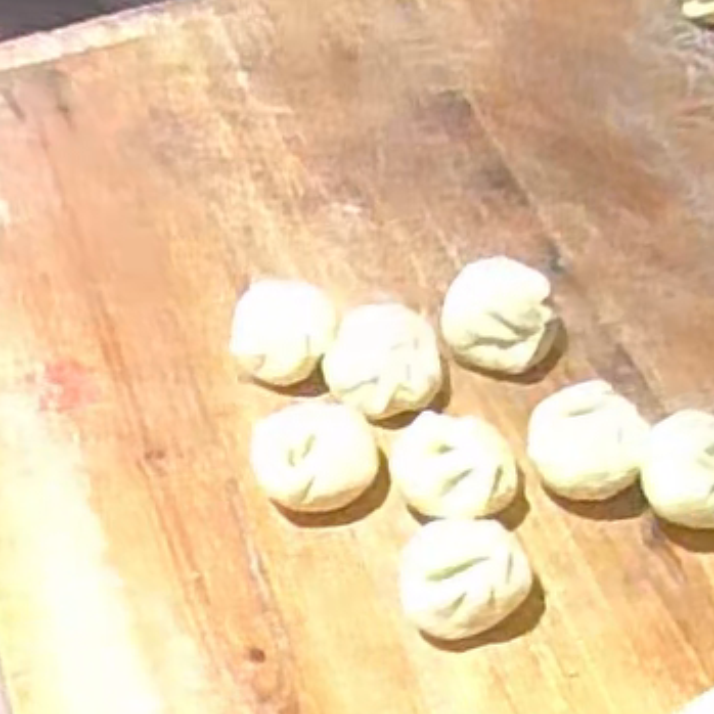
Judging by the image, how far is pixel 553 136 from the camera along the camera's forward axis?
0.702 meters

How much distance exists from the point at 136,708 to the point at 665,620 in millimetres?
216

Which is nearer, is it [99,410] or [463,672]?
[463,672]

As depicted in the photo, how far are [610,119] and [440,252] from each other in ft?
0.456

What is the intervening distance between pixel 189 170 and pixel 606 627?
0.357 meters

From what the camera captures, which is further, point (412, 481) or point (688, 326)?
point (688, 326)

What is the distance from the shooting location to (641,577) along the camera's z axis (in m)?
0.511

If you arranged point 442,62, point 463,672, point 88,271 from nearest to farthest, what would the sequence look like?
point 463,672 < point 88,271 < point 442,62

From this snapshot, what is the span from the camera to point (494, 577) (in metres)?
0.482

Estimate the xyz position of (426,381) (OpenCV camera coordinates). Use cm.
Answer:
(3.1, 1.1, 56.6)

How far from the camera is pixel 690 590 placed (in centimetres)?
50.4

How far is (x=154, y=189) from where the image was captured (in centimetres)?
70.4

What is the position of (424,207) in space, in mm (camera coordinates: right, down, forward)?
(36, -78, 671)

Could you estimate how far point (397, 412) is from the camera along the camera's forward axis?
0.563 meters

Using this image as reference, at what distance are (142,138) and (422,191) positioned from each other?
0.167m

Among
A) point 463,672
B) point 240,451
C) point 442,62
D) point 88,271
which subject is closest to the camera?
point 463,672

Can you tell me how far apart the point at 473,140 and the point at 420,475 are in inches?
9.92

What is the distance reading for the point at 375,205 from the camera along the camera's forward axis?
67.6 centimetres

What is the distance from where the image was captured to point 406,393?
22.10 inches

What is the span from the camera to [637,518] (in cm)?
52.6

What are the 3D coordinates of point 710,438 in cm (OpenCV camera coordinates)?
(14.6, 3.3, 50.5)

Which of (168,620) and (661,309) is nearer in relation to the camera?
(168,620)

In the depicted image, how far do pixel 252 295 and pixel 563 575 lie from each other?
0.656ft
